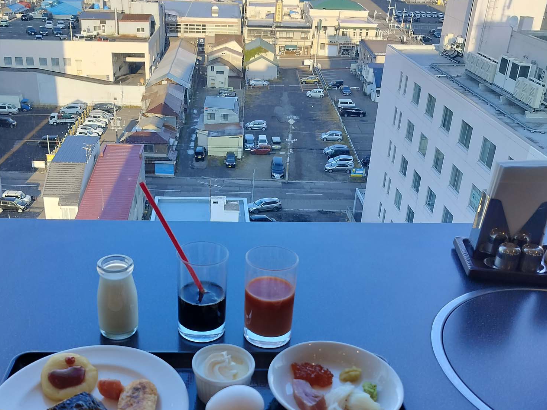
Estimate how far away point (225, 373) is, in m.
0.62
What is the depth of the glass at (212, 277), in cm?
75.0
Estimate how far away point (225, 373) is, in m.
0.62
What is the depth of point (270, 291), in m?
0.70
